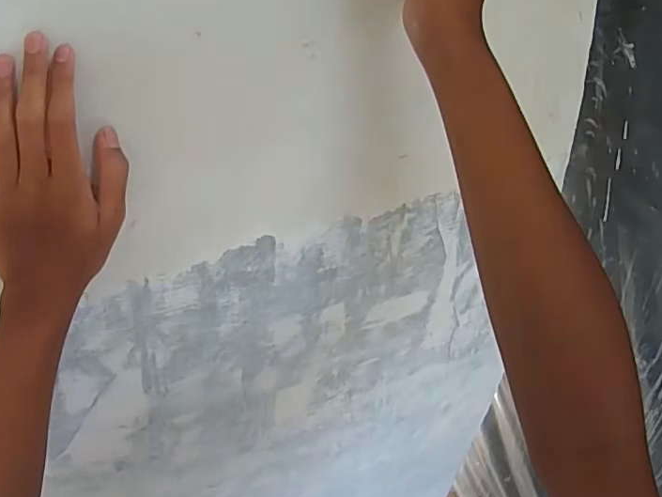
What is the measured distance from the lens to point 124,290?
0.429 meters

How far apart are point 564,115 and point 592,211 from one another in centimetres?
20.6

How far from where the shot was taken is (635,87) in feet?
1.876

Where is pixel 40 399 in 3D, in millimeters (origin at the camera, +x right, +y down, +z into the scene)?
(-187, 101, 334)

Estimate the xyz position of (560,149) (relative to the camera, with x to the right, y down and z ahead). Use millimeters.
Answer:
(255, -105, 591)

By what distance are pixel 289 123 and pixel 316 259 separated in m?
0.136

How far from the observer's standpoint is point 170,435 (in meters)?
0.544

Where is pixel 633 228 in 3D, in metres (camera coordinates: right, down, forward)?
(0.393, -0.024, 0.670)

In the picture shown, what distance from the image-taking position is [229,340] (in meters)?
0.507

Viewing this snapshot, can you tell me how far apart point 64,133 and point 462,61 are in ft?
0.776

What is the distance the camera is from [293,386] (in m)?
0.584

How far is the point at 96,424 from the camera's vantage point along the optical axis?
0.490 metres

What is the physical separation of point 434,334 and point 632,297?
30.4cm

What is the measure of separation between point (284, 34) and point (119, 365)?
0.304 meters

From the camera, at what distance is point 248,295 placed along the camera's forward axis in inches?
19.30

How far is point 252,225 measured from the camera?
1.487 feet

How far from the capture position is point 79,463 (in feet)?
1.665
